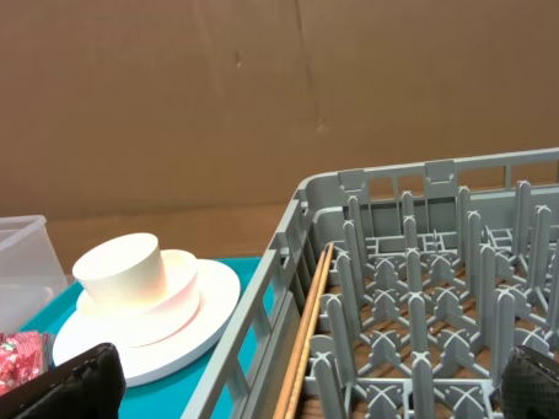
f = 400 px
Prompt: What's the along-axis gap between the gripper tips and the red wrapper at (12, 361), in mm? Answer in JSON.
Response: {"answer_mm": 211}

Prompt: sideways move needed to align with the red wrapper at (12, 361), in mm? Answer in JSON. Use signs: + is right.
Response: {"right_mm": -285}

